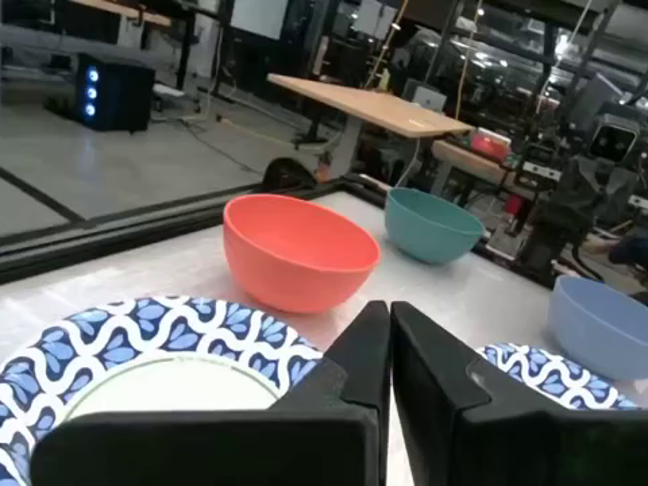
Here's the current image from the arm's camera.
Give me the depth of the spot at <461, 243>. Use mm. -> 609mm
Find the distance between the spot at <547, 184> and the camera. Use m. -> 0.579m
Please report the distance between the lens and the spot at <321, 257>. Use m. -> 0.488m
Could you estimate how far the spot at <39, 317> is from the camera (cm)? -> 31.9cm
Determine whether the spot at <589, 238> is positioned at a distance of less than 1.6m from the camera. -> yes
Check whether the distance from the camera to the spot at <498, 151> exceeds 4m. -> no
